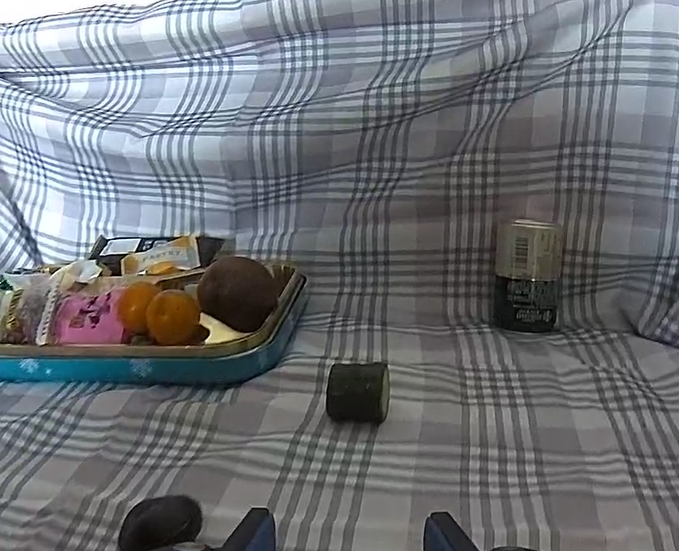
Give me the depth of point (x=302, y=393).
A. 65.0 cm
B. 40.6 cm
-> B.
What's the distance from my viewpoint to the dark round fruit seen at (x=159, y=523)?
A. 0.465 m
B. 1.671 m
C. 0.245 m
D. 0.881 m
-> C.
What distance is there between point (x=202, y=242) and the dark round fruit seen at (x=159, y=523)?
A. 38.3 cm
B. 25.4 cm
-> A.
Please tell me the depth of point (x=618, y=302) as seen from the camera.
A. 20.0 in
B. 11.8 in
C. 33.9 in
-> A.
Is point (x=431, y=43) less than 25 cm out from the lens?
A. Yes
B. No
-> B.
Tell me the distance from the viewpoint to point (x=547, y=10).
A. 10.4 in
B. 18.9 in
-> B.
